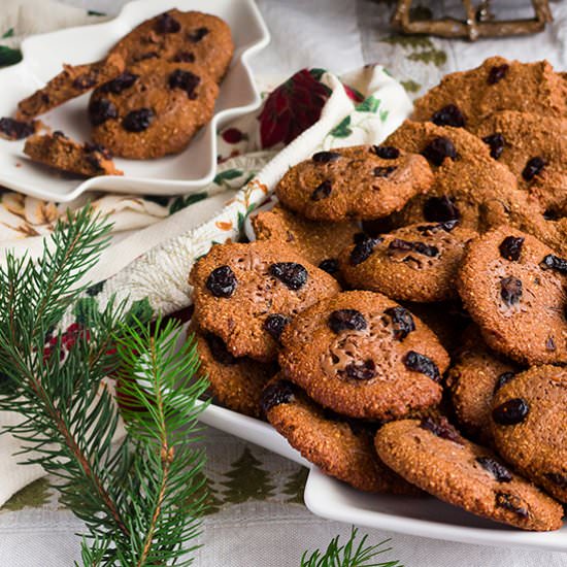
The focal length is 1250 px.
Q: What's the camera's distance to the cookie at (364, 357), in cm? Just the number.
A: 47.8
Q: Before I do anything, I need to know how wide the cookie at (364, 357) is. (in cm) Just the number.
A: 6.3
